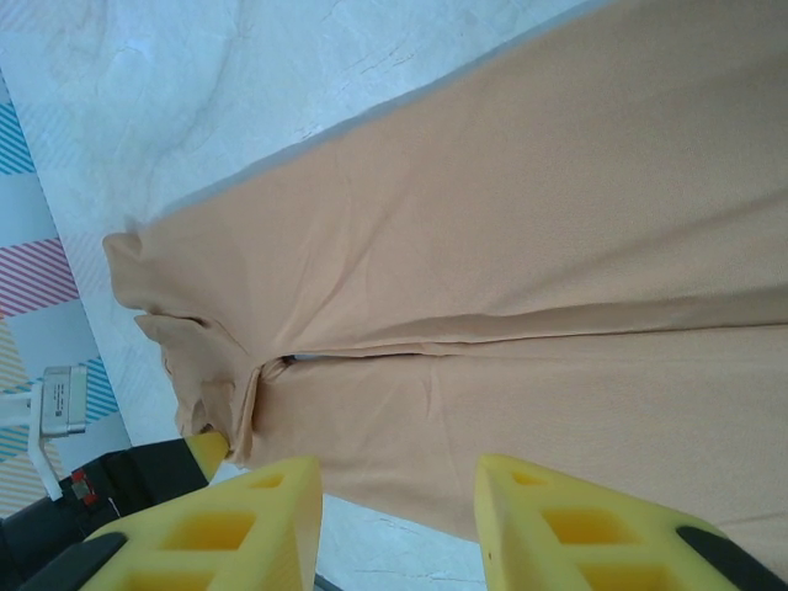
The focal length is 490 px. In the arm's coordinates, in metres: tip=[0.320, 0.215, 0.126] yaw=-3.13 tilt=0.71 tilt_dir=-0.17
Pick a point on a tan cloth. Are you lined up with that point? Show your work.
Tan cloth: at (559, 228)
Spot straight below the gripper: (600, 311)
Gap right in the picture ≈ -0.019 m
Gap up in the picture ≈ 0.028 m
Picture right, in the arm's axes = (cos(yaw), sin(yaw)) = (cos(-3.13), sin(-3.13)) = (-1.000, -0.012)
Picture up, in the arm's axes = (-sin(yaw), cos(yaw)) = (0.012, -1.000)
Move = gap right * picture right + gap up * picture up = -0.019 * (-1.000, -0.012) + 0.028 * (0.012, -1.000) = (0.019, -0.028) m
New position = tip + move = (0.320, 0.215) + (0.019, -0.028) = (0.339, 0.187) m
Length of the move = sqrt(0.019^2 + (-0.028)^2) = 0.034 m
Lined up (within 0.02 m)? 0.034 >= 0.02, so no
